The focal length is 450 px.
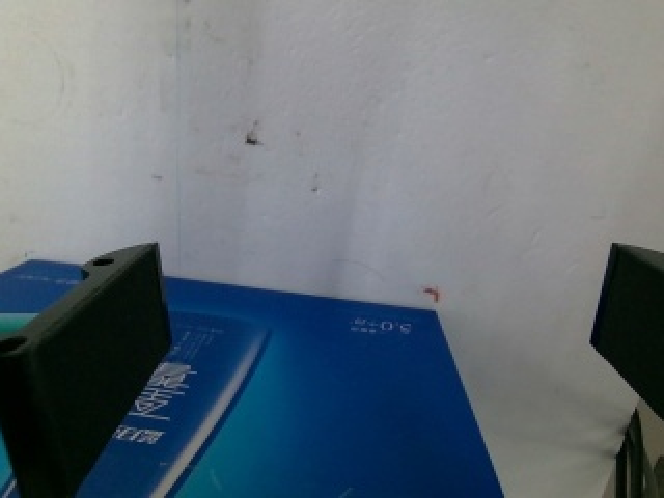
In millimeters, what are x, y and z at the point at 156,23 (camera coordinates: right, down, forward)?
(-88, -114, 228)

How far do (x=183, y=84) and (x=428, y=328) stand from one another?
0.184 metres

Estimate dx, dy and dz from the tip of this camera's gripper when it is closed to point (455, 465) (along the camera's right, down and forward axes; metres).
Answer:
(0.030, 0.067, 0.039)

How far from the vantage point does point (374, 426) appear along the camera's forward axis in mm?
167

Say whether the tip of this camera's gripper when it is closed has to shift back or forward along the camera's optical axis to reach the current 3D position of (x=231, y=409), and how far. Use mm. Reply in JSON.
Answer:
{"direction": "forward", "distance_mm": 52}

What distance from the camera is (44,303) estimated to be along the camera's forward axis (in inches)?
8.72

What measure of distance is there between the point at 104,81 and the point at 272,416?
0.192m

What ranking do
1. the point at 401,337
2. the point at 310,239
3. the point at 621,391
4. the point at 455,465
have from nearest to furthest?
the point at 455,465 → the point at 401,337 → the point at 310,239 → the point at 621,391

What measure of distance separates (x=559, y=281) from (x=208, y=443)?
21.4 centimetres

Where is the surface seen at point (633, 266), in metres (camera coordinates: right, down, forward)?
(0.060, 0.003, 0.087)

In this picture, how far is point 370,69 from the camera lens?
0.231 m

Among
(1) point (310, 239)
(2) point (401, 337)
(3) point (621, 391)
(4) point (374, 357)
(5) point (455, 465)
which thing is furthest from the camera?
(3) point (621, 391)

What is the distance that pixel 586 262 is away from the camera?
10.21 inches

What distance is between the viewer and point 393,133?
240mm

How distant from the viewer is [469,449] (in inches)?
6.32

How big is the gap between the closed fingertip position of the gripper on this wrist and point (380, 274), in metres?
0.153

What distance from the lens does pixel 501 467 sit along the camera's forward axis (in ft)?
1.010

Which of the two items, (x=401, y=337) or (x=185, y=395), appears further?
(x=401, y=337)

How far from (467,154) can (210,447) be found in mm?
188

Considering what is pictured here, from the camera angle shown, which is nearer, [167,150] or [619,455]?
[167,150]

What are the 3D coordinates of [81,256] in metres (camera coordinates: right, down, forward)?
(-0.148, 0.004, 0.267)

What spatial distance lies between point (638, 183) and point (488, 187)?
8.3 centimetres

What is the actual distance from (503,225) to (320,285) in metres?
0.111

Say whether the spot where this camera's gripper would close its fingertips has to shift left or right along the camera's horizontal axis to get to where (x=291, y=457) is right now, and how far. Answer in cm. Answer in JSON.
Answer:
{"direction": "left", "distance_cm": 2.5}

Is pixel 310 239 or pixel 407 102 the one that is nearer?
pixel 407 102

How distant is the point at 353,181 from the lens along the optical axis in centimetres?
24.9

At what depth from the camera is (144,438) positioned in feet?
0.485
